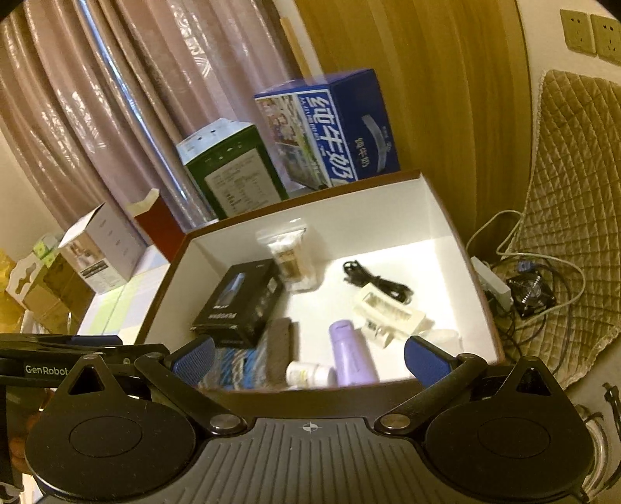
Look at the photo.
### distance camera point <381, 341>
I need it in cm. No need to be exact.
31 cm

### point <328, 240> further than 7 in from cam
yes

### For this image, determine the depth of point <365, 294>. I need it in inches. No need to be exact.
13 in

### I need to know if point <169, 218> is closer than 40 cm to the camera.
no

